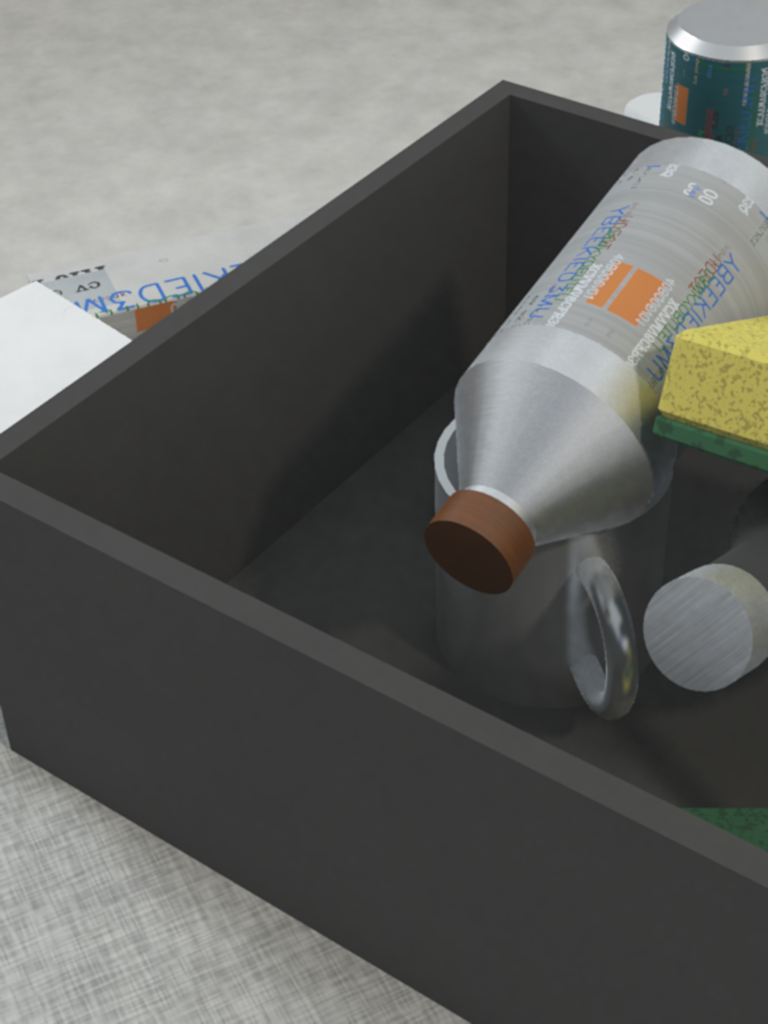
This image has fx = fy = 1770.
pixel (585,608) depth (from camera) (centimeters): 57
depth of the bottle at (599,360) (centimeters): 51
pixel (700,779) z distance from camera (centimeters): 58
